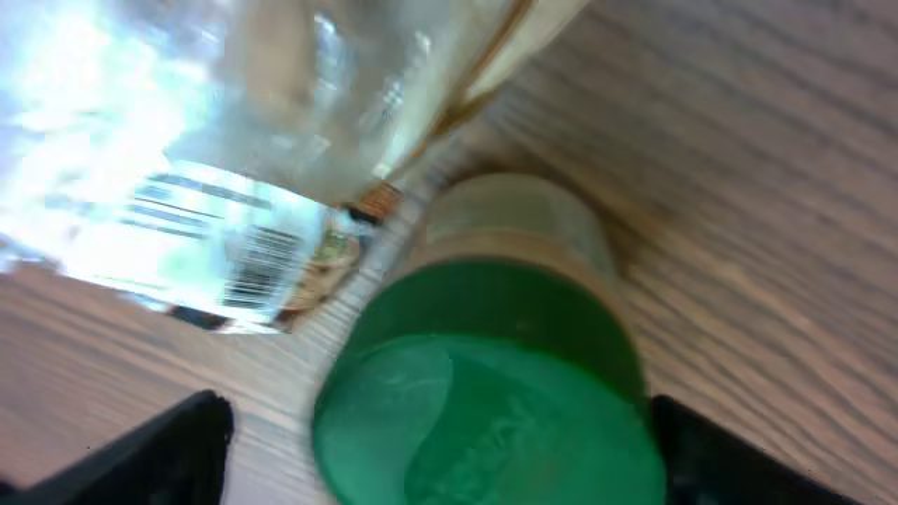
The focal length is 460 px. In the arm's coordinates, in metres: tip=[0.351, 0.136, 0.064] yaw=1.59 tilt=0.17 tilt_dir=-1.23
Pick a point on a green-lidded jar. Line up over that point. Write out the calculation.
Green-lidded jar: pixel (481, 407)
Where the gripper would land: (443, 417)
Error right in the image ≈ 0.008 m
Error up in the image ≈ 0.018 m
Image right, in the arm's axes = (cos(yaw), sin(yaw)) = (cos(1.59), sin(1.59)) = (-0.019, 1.000)
Image up, in the arm's axes = (-sin(yaw), cos(yaw)) = (-1.000, -0.019)
Move = error right × image right + error up × image up = 0.008 × (-0.019, 1.000) + 0.018 × (-1.000, -0.019) = (-0.018, 0.008) m
Target = tip + move = (0.351, 0.136) + (-0.018, 0.008) = (0.333, 0.144) m
Distance to move = √((-0.018)² + 0.008²) = 0.01970 m
Lined up before moving (within 0.02 m)? 0.01970 < 0.02, so yes
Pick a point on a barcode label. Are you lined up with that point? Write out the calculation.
Barcode label: pixel (267, 265)
Where the gripper would land: (443, 417)
Error right in the image ≈ -0.052 m
Error up in the image ≈ 0.016 m
Image right, in the arm's axes = (cos(yaw), sin(yaw)) = (cos(1.59), sin(1.59)) = (-0.019, 1.000)
Image up, in the arm's axes = (-sin(yaw), cos(yaw)) = (-1.000, -0.019)
Move = error right × image right + error up × image up = -0.052 × (-0.019, 1.000) + 0.016 × (-1.000, -0.019) = (-0.015, -0.052) m
Target = tip + move = (0.351, 0.136) + (-0.015, -0.052) = (0.336, 0.084) m
Distance to move = √((-0.015)² + (-0.052)²) = 0.054 m
Lined up (within 0.02 m)? 0.054 ≥ 0.02, so no
